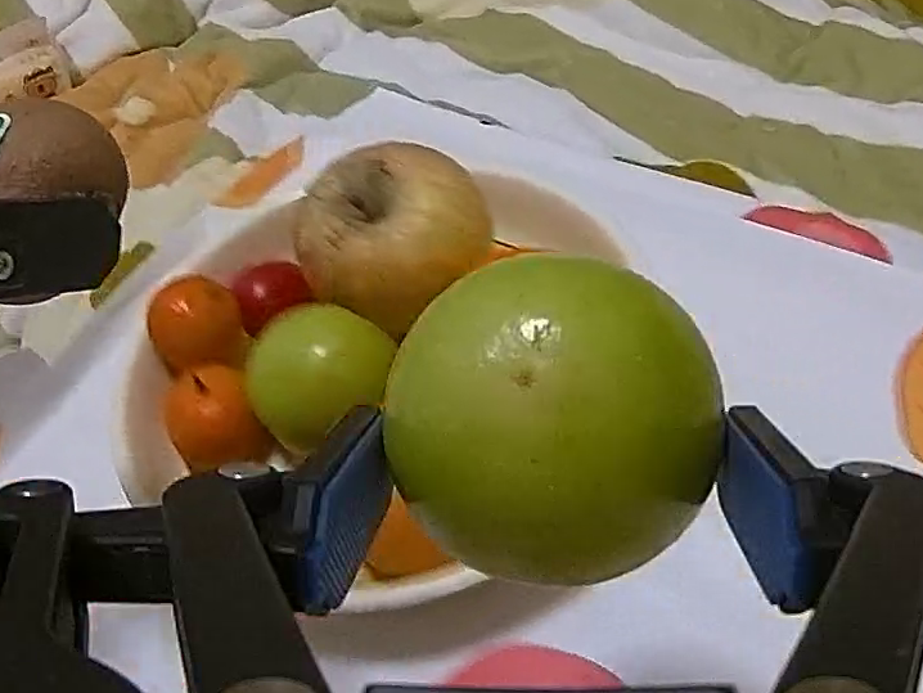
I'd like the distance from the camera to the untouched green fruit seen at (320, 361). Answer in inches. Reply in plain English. Along the camera's viewing axis, the untouched green fruit seen at (320, 361) is 11.9 inches out.
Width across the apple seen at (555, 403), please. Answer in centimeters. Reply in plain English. In reality, the apple seen at (555, 403) is 4.6 centimeters wide.
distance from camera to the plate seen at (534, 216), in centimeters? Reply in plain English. The distance from the camera to the plate seen at (534, 216) is 38.1 centimeters.
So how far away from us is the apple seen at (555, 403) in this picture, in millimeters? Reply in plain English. The distance between the lens and the apple seen at (555, 403) is 116 millimeters.
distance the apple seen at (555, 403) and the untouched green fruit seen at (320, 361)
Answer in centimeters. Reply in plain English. The apple seen at (555, 403) and the untouched green fruit seen at (320, 361) are 20.1 centimeters apart.
